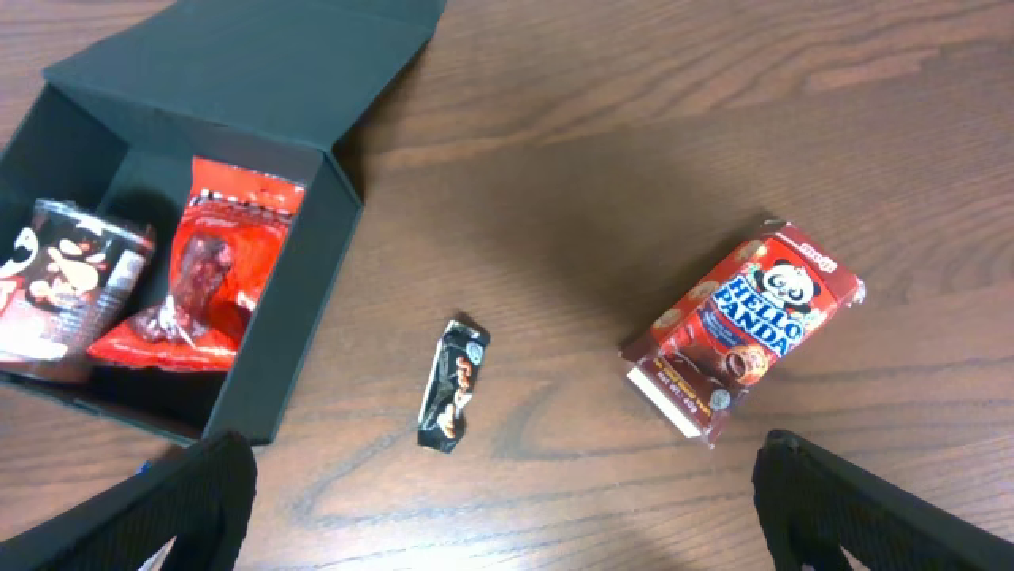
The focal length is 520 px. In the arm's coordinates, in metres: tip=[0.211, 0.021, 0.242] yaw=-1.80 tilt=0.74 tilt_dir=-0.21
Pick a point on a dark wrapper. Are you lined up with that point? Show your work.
Dark wrapper: at (463, 343)
Going straight down, the gripper lands at: (510, 455)
Gap right in the image ≈ -0.031 m
Gap up in the image ≈ 0.070 m
Image right, in the arm's axes = (cos(yaw), sin(yaw)) = (cos(-1.80), sin(-1.80)) = (-0.227, -0.974)
Image up, in the arm's axes = (-sin(yaw), cos(yaw)) = (0.974, -0.227)
Move = gap right * image right + gap up * image up = -0.031 * (-0.227, -0.974) + 0.070 * (0.974, -0.227) = (0.075, 0.014) m
New position = tip + move = (0.211, 0.021) + (0.075, 0.014) = (0.286, 0.035) m
Length of the move = sqrt(0.075^2 + 0.014^2) = 0.076 m
Lined up (within 0.02 m)? 0.076 >= 0.02, so no
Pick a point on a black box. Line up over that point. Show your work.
Black box: at (233, 81)
Going straight down, the gripper lands at: (510, 455)
Gap right in the image ≈ -0.181 m
Gap up in the image ≈ 0.232 m
Image right, in the arm's axes = (cos(yaw), sin(yaw)) = (cos(-1.80), sin(-1.80)) = (-0.227, -0.974)
Image up, in the arm's axes = (-sin(yaw), cos(yaw)) = (0.974, -0.227)
Move = gap right * image right + gap up * image up = -0.181 * (-0.227, -0.974) + 0.232 * (0.974, -0.227) = (0.267, 0.124) m
New position = tip + move = (0.211, 0.021) + (0.267, 0.124) = (0.478, 0.145) m
Length of the move = sqrt(0.267^2 + 0.124^2) = 0.294 m
Lined up already (within 0.02 m)? 0.294 >= 0.02, so no
